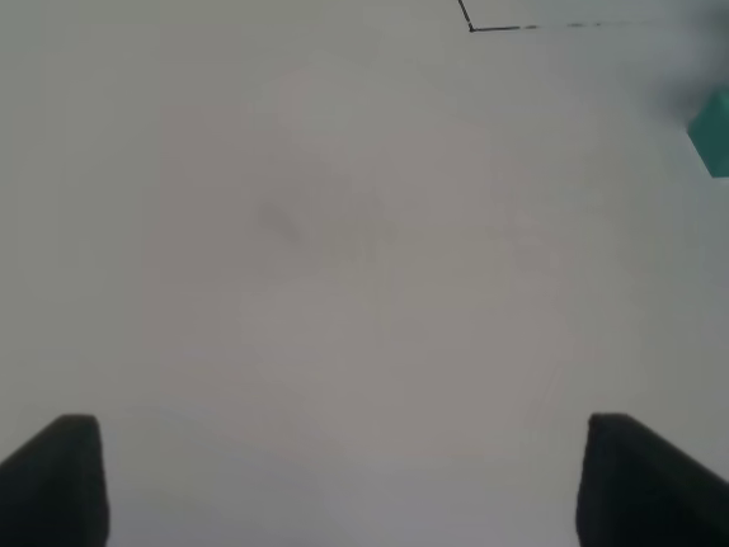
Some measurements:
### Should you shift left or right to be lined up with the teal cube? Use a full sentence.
Compared with the jaws, the teal cube is off to the right.

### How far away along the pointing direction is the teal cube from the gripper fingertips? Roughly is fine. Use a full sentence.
The along-axis distance from the fingertips to the teal cube works out to 353 mm.

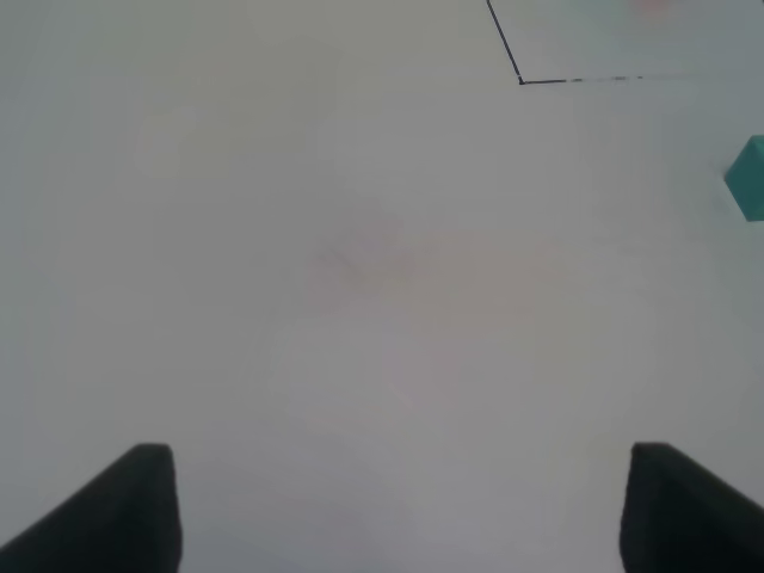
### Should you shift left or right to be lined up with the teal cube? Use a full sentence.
Compared with the jaws, the teal cube is off to the right.

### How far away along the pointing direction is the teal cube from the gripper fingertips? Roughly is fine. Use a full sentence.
The along-axis distance from the fingertips to the teal cube works out to 355 mm.

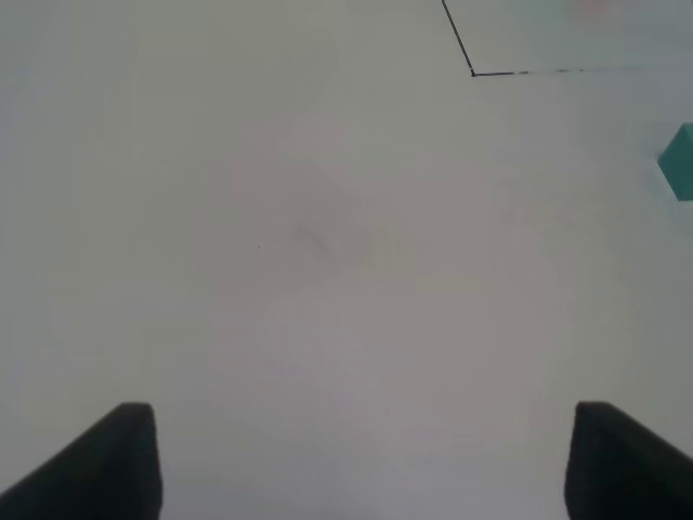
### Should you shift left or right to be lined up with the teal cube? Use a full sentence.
Compared with the jaws, the teal cube is off to the right.

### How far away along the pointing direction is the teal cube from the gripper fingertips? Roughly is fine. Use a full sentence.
The along-axis distance from the fingertips to the teal cube works out to 353 mm.

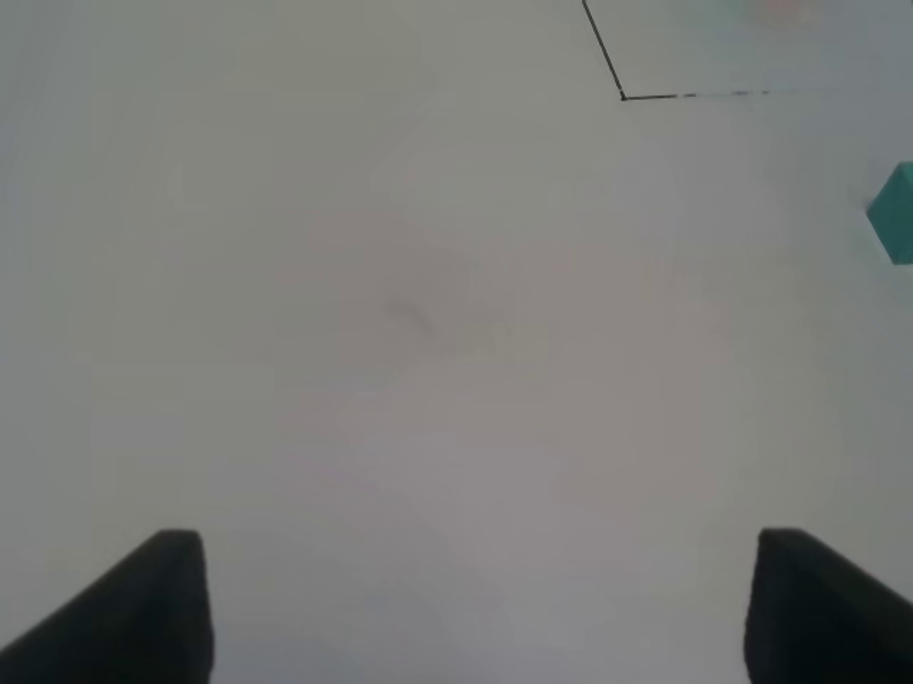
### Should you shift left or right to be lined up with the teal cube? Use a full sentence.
Compared with the jaws, the teal cube is off to the right.

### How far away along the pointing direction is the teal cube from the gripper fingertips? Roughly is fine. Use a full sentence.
The along-axis distance from the fingertips to the teal cube works out to 355 mm.

